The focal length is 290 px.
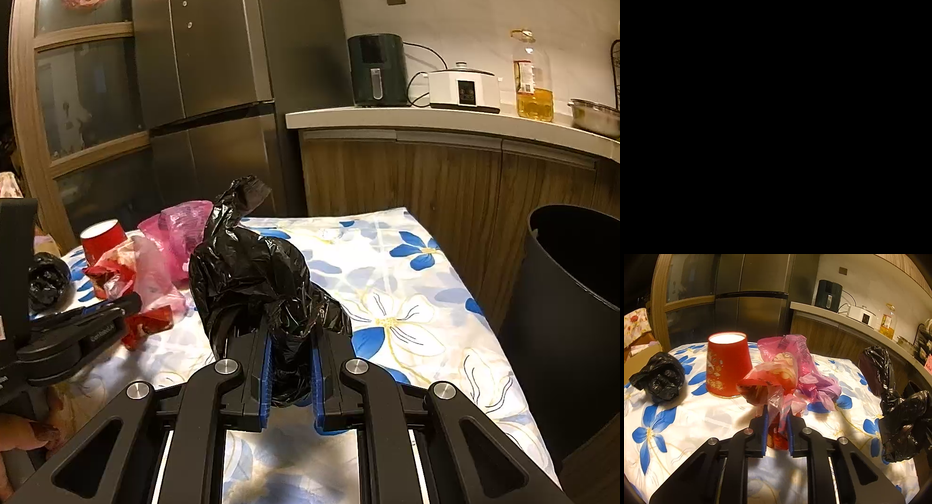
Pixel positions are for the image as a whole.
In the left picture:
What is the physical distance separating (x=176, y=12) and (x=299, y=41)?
47.0 centimetres

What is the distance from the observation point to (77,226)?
924 millimetres

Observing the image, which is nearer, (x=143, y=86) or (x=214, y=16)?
(x=214, y=16)

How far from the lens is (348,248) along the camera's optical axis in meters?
0.371

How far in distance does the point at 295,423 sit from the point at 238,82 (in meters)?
0.837

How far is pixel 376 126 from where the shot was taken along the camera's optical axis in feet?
2.337

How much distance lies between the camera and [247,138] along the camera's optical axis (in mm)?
795

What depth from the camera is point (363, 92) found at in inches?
36.39

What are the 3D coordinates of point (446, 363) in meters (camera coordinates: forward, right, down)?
(0.188, 0.104, 0.085)

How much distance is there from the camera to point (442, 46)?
874 millimetres

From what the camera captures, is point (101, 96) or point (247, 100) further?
point (101, 96)

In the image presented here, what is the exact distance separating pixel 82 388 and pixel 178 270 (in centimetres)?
15.8

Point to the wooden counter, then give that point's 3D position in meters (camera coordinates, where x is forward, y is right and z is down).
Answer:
(435, 168), at (0.683, 0.334, -0.215)

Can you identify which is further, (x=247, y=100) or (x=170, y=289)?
(x=247, y=100)

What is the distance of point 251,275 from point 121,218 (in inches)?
52.21

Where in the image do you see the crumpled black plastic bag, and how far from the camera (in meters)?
[256,277], 0.116 meters

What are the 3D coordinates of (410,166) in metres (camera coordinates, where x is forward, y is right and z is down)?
(0.717, 0.276, -0.229)

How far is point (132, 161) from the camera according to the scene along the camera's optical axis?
1.092m

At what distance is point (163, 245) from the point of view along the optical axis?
27.1 centimetres
